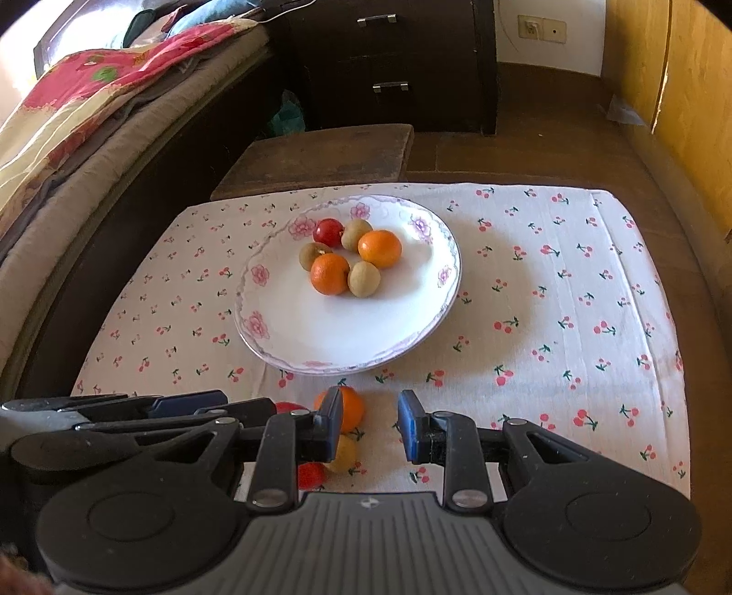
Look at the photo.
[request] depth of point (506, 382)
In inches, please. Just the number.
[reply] 8.7
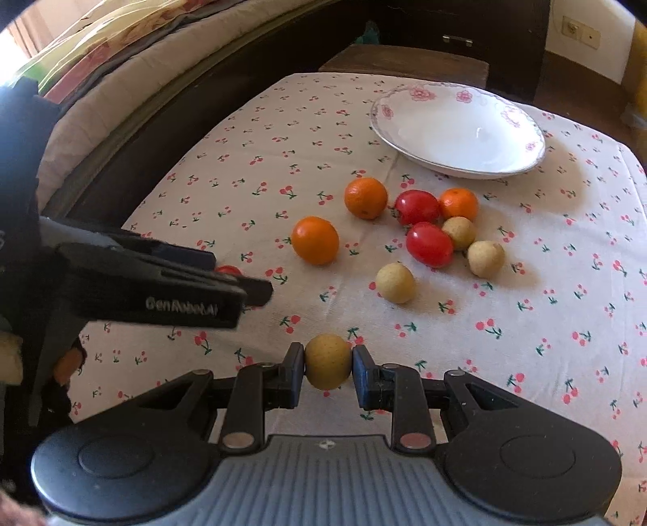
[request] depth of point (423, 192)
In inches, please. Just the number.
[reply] 8.6
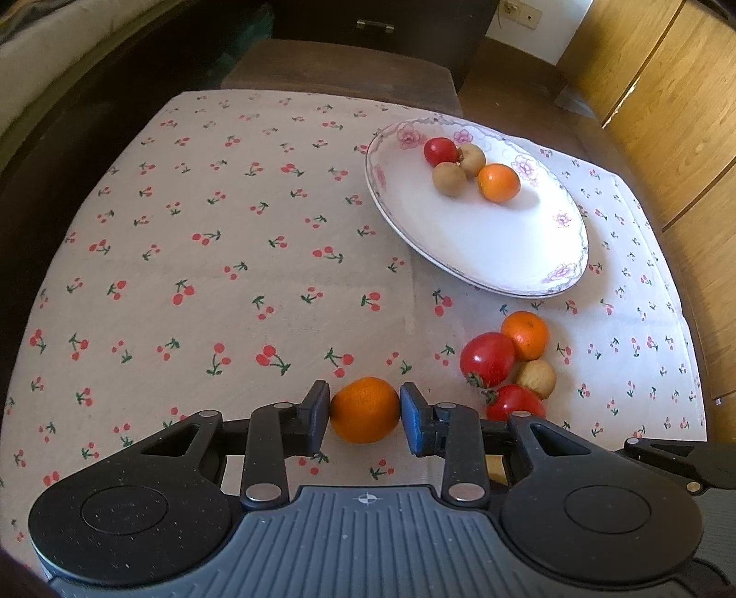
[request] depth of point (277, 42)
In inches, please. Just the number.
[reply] 14.3
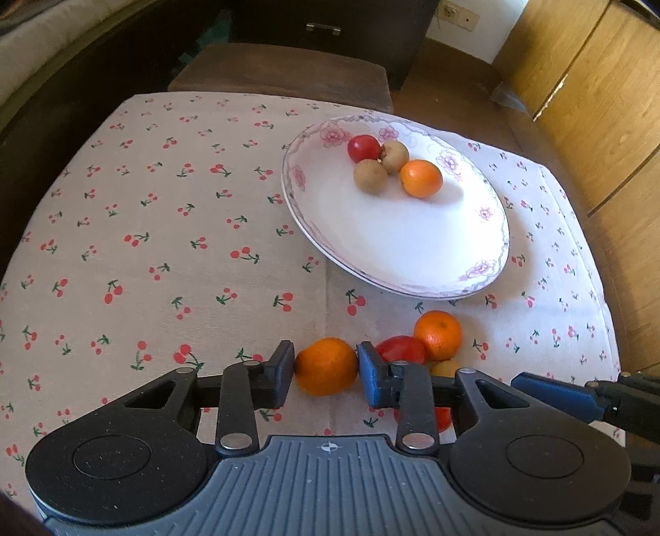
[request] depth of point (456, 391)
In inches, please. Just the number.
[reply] 3.6
